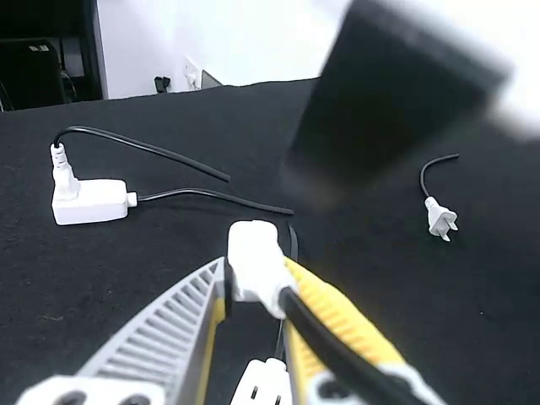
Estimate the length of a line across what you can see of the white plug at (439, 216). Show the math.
Physical size ≈ 2.4 cm
Endpoints: (429, 231), (446, 207)
Apparent size = sqrt((446 - 429)^2 + (231 - 207)^2) = 29 px
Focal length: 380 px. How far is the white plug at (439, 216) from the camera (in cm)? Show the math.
Depth = focal length * physical size / apparent size = 380 * 2.4 / 29 = 31.4 cm
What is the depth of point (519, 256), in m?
0.329
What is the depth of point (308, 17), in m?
0.884
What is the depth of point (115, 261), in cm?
26.3
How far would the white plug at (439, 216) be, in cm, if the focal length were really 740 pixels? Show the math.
Depth = focal length * physical size / apparent size = 740 * 2.4 / 29 = 61.2 cm
